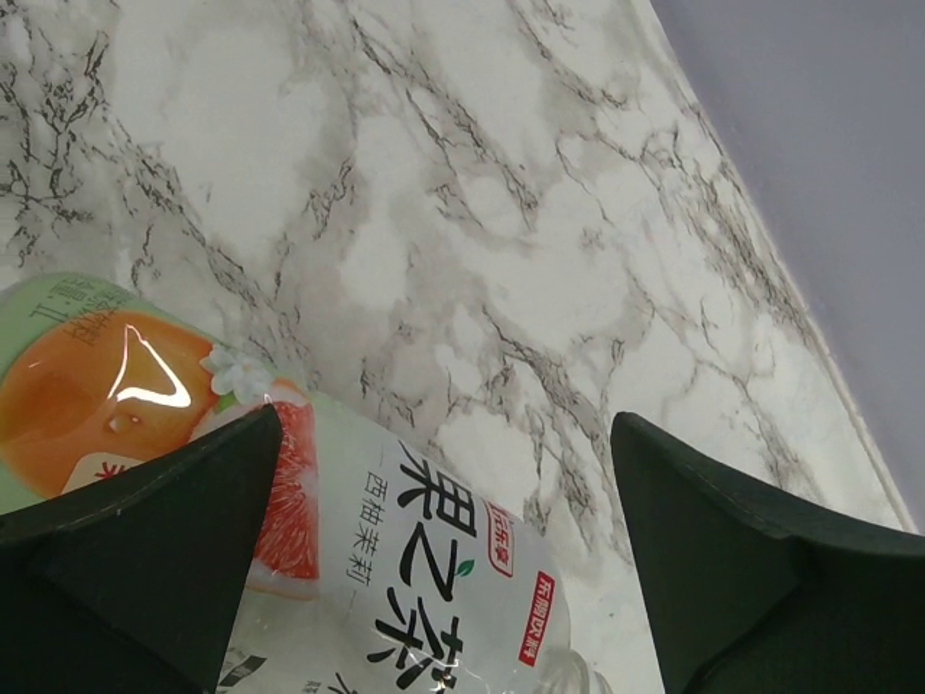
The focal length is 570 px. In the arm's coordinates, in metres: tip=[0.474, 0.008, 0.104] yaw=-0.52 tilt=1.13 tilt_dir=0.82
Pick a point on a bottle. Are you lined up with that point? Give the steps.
Bottle: at (438, 589)
Going straight down, the gripper lands at: (405, 432)
Offset right in the image ≈ 0.006 m
Offset up in the image ≈ -0.044 m
Image right, in the arm's axes = (cos(yaw), sin(yaw)) = (cos(-0.52), sin(-0.52)) = (0.868, -0.497)
Image up, in the arm's axes = (-sin(yaw), cos(yaw)) = (0.497, 0.868)
Move = offset right × image right + offset up × image up = 0.006 × (0.868, -0.497) + (-0.044) × (0.497, 0.868) = (-0.017, -0.041) m
Goal = tip + move = (0.474, 0.008) + (-0.017, -0.041) = (0.457, -0.033) m
Distance to move = √((-0.017)² + (-0.041)²) = 0.044 m
Lined up (within 0.02 m)? 0.044 ≥ 0.02, so no
